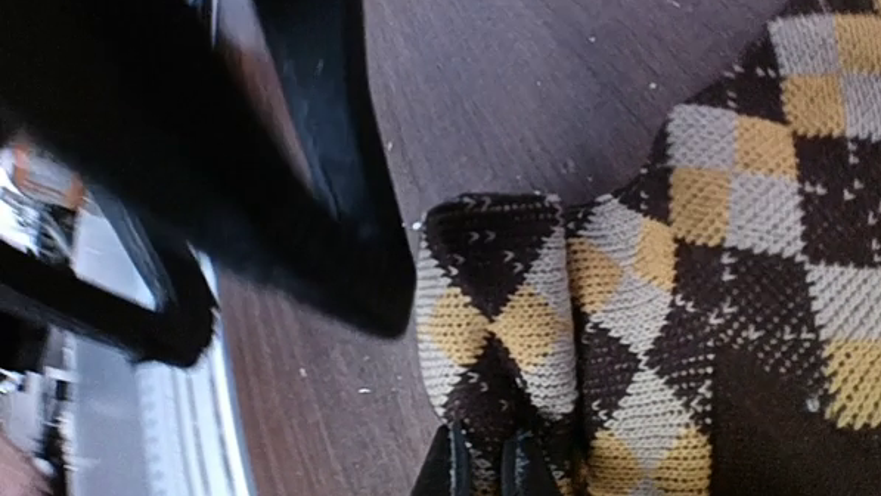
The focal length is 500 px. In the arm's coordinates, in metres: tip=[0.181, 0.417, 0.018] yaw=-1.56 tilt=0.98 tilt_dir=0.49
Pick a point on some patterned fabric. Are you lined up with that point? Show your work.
Patterned fabric: at (713, 338)
Going straight down, the gripper lands at: (515, 439)
Offset right in the image ~ 0.046 m
Offset up in the image ~ 0.018 m
Image right, in the arm's axes = (cos(yaw), sin(yaw)) = (cos(-1.56), sin(-1.56)) = (0.011, -1.000)
Image up, in the arm's axes = (-sin(yaw), cos(yaw)) = (1.000, 0.011)
Move = offset right * image right + offset up * image up = 0.046 * (0.011, -1.000) + 0.018 * (1.000, 0.011) = (0.019, -0.046) m
Target = tip + move = (0.181, 0.417) + (0.019, -0.046) = (0.200, 0.371) m
Length of the move = sqrt(0.019**2 + (-0.046)**2) = 0.050 m
Lined up (within 0.02 m)? 0.050 >= 0.02, so no
